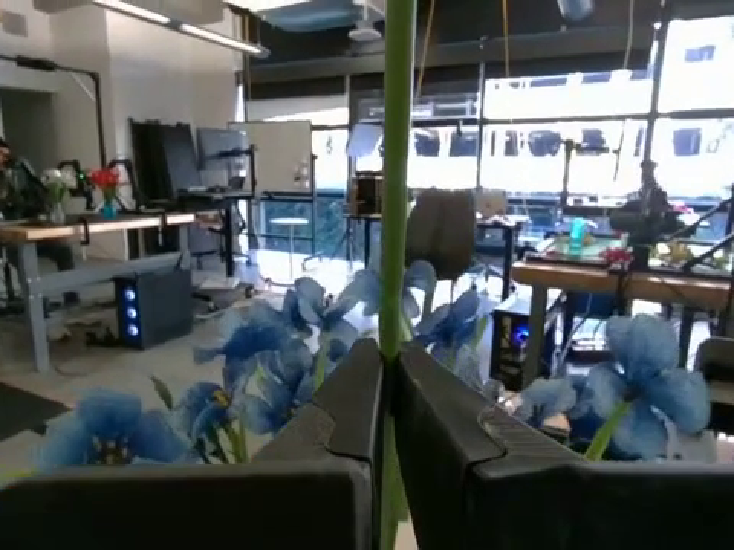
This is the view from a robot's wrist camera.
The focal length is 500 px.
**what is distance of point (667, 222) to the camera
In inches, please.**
72.5in from the camera.

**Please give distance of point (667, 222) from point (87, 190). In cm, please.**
Approximately 314.0cm.

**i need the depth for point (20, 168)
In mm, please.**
That's 2854mm.

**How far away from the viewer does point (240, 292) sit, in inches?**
The depth is 160.1in.

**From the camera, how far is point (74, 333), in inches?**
Close to 121.8in.

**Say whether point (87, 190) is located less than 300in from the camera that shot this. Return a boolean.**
true

